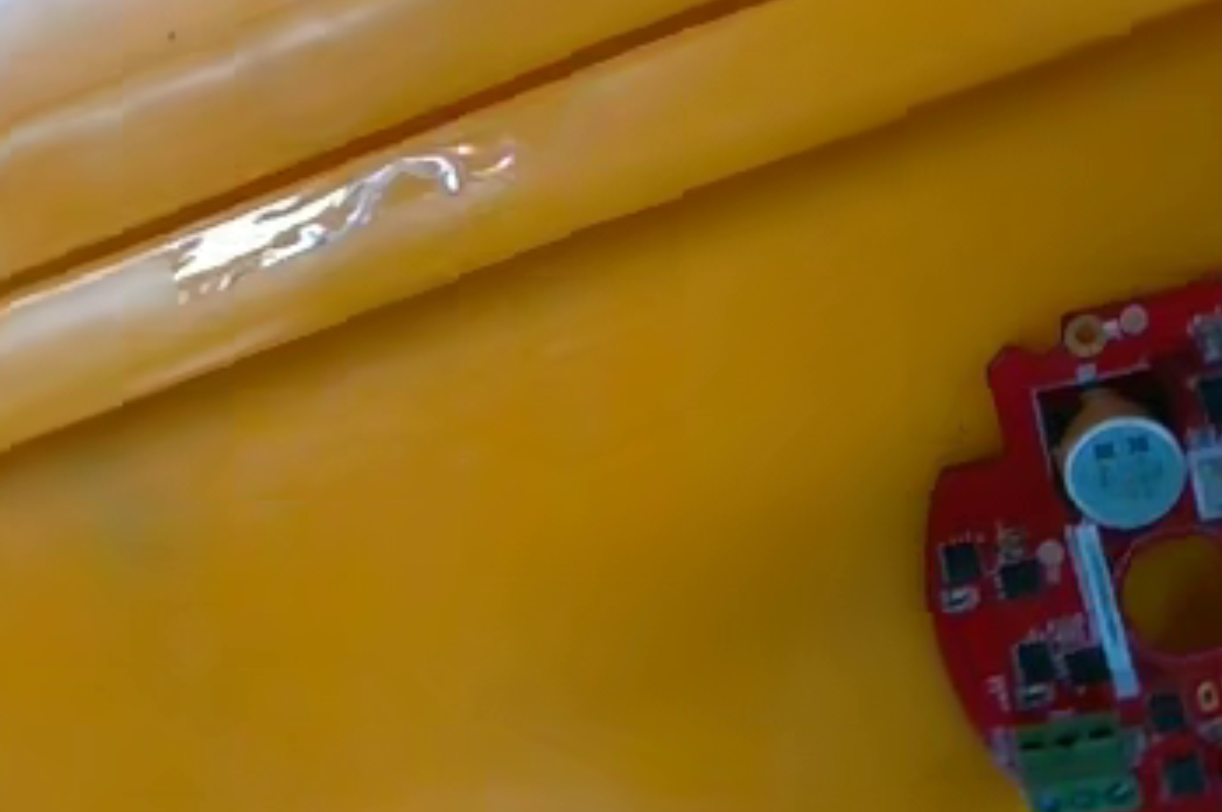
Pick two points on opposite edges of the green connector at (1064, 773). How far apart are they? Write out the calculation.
True size ≈ 1.6 cm
Edge pixels: (1025, 783), (1130, 757)
Size in pixels = √((1130 − 1025)² + (783 − 757)²) = 108 px
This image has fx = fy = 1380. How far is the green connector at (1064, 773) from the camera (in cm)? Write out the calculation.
Depth = focal length × true size ÷ size in pixels = 1380 × 1.6 ÷ 108 = 20.4 cm
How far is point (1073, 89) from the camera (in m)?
0.20
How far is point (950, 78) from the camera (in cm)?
13.6
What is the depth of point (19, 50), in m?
0.20
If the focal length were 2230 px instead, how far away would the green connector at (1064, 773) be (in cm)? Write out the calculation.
Depth = focal length × true size ÷ size in pixels = 2230 × 1.6 ÷ 108 = 33.0 cm
